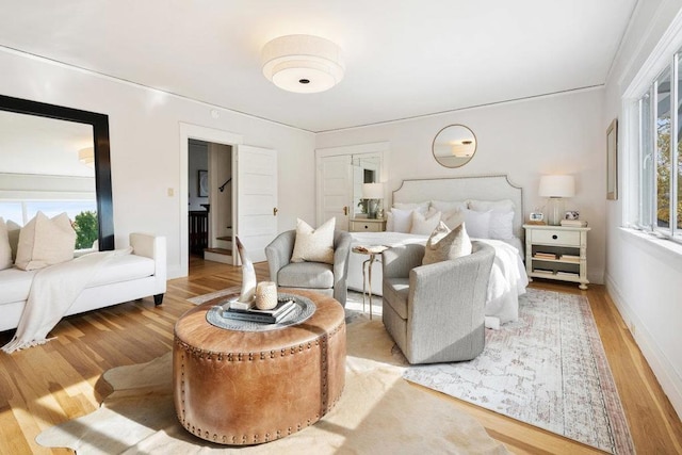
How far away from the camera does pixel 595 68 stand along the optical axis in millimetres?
3709

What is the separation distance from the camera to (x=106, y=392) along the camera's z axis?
1.90m

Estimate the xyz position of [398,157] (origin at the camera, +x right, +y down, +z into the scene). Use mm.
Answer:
(1009, -1244, 5926)

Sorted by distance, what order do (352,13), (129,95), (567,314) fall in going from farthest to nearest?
(129,95) → (567,314) → (352,13)

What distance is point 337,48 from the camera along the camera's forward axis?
2939 mm

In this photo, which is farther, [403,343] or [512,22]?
[512,22]

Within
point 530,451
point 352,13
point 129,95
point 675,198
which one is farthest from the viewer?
point 129,95

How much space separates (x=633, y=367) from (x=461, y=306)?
1.17 metres

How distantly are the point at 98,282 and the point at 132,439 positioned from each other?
2.02 m

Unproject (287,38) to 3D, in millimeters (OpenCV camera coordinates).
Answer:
(-444, -1557, 2766)

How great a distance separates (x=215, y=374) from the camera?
1.40 meters

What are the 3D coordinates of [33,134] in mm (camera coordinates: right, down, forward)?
(-3177, -958, 3461)

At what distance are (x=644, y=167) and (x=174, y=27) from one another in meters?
4.16

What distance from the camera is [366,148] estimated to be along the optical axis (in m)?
6.28

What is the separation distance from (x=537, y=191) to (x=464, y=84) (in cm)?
184

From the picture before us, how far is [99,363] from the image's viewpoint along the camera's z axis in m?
2.25

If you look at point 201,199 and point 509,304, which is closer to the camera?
point 509,304

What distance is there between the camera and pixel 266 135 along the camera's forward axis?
5953 mm

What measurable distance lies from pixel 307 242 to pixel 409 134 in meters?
3.38

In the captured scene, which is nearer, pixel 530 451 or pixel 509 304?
pixel 530 451

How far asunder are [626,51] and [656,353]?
260cm

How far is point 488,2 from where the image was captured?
2498 mm

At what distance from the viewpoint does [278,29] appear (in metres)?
2.83
